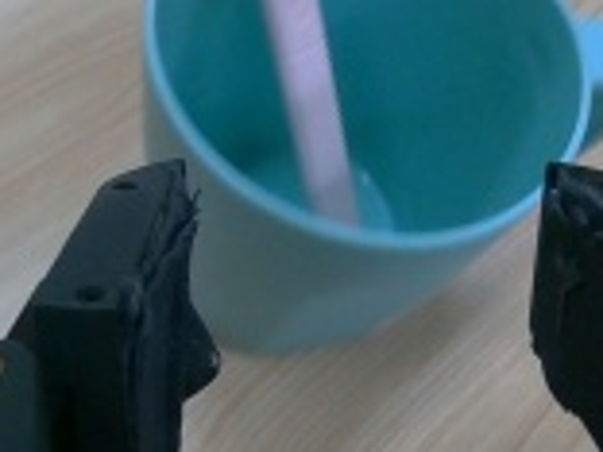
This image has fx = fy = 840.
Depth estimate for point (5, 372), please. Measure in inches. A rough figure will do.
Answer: 3 inches
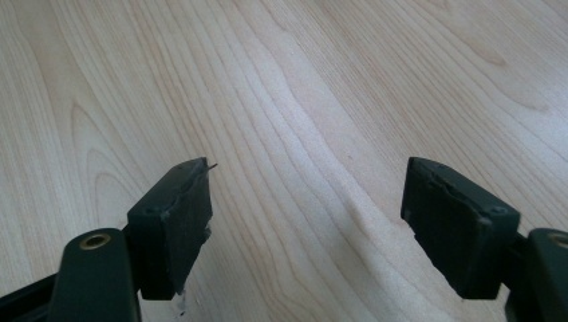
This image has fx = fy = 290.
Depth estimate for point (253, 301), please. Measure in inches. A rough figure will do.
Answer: 5 inches
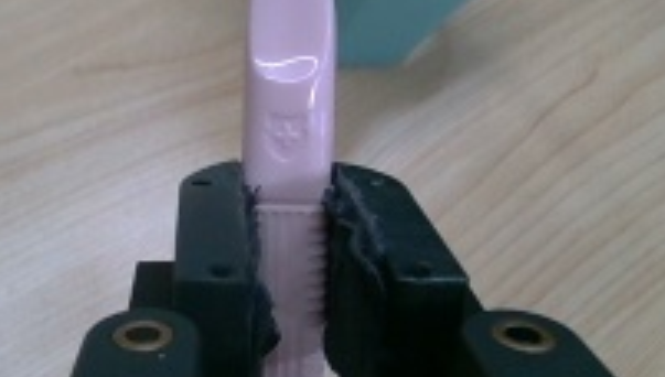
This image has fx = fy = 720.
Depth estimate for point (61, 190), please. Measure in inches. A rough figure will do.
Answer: 8 inches
